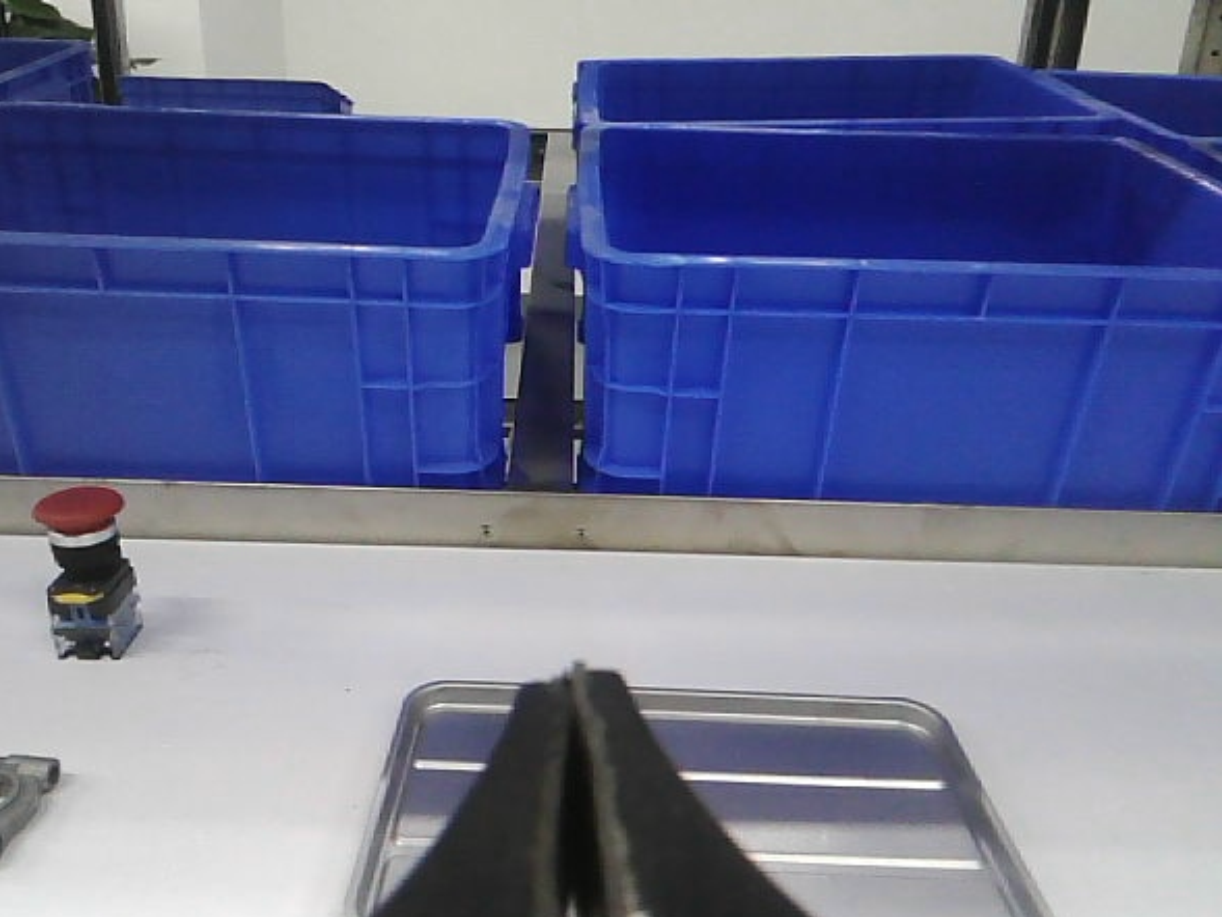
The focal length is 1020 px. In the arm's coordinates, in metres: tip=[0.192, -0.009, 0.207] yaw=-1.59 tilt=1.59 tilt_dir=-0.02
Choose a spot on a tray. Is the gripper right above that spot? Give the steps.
Tray: pixel (853, 797)
Where the gripper would land: below the picture
Offset right in the picture ≈ 0.117 m
Offset up in the picture ≈ 0.238 m
Picture right, in the arm's axes = (cos(yaw), sin(yaw)) = (cos(-1.59), sin(-1.59)) = (-0.019, -1.000)
Picture up, in the arm's axes = (-sin(yaw), cos(yaw)) = (1.000, -0.019)
Move = offset right × picture right + offset up × picture up = 0.117 × (-0.019, -1.000) + 0.238 × (1.000, -0.019) = (0.236, -0.122) m
New position = tip + move = (0.192, -0.009) + (0.236, -0.122) = (0.428, -0.131) m
Length of the move = √(0.236² + (-0.122)²) = 0.266 m
Lined up (within 0.02 m)? 0.266 ≥ 0.02, so no
